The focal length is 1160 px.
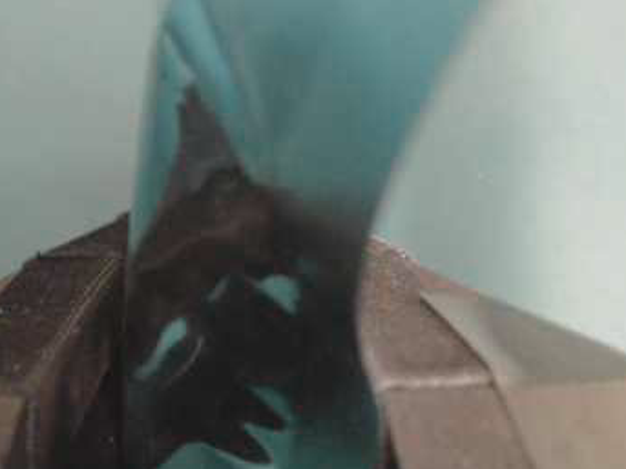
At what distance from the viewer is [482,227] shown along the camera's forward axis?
195mm

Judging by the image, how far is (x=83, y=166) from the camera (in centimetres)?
18.5

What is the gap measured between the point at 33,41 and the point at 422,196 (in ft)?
0.234

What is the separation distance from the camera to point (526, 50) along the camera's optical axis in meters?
0.216

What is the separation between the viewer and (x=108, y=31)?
200 millimetres

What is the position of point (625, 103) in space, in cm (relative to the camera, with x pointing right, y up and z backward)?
(5.7, 2.4, -21.4)

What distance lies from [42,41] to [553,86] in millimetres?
92

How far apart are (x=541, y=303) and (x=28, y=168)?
3.33 inches

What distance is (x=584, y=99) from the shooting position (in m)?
0.213

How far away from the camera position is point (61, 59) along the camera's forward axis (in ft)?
0.639

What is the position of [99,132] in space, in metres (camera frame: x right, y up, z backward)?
(-0.035, 0.017, -0.189)

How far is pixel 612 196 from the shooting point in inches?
7.99

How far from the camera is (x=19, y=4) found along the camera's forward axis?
19.9cm

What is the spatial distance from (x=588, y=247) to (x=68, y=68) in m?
0.092
